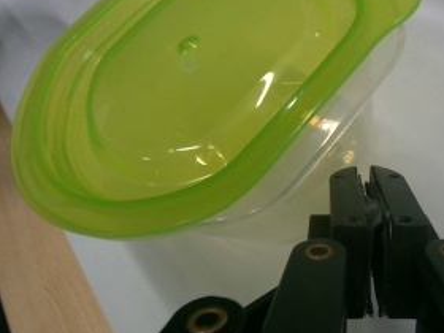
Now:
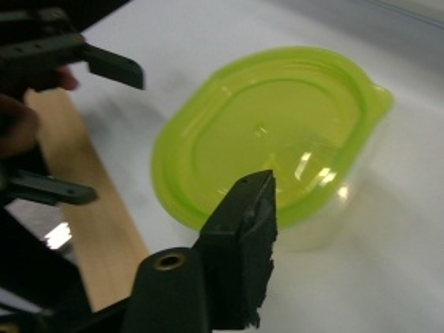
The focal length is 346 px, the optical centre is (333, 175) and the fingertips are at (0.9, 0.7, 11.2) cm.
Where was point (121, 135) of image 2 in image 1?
[18, 57]
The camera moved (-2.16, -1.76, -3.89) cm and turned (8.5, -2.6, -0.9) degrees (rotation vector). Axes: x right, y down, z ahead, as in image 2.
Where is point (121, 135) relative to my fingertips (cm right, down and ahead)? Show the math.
Match in image 1: (18, 57)
Lens distortion: small
With the camera's turn undone = (18, 57) rotated by (-8.5, 2.6, 0.9) degrees = (58, 111)
Disparity in x = 58 − 121 = -63 px
Pixels from centre = 58 − 333 = -275 px
Depth = (focal length × move right − pixels from centre × move ahead) ÷ disparity = (346 × (-2.16) − (-275) × (-3.89)) ÷ (-63) = (-747.36 − 1069.75) ÷ (-63) = -1817.11 ÷ (-63) = 28.8 cm
Right of the camera ≈ -17.8 cm
Down from the camera ≈ -3.4 cm
From the fingertips = (right, down, depth) − fingertips = (-17.8, -3.4, 28.8) − (0.9, 0.7, 11.2) = (-18.7, -4.1, 17.6) cm
Between the fingers? no
